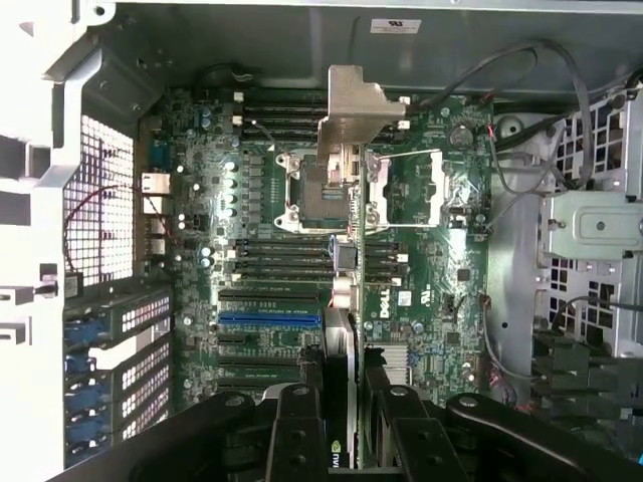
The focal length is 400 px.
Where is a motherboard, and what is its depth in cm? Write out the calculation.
Pixel: (257, 265)
Edge pixels: (173, 250), (486, 250)
Size in the image = 486 - 173 = 313 px
Real size ~ 28.3 cm
Depth = focal length * real size / size in the image = 400 * 28.3 / 313 = 36.2 cm
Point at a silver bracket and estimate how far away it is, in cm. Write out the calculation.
Pixel: (588, 225)
Edge pixels: (592, 192), (592, 259)
Size in the image = 259 - 192 = 67 px
Real size ~ 4.8 cm
Depth = focal length * real size / size in the image = 400 * 4.8 / 67 = 28.7 cm
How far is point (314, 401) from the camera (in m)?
0.103
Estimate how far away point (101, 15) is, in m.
0.211
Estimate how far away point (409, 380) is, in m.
0.356
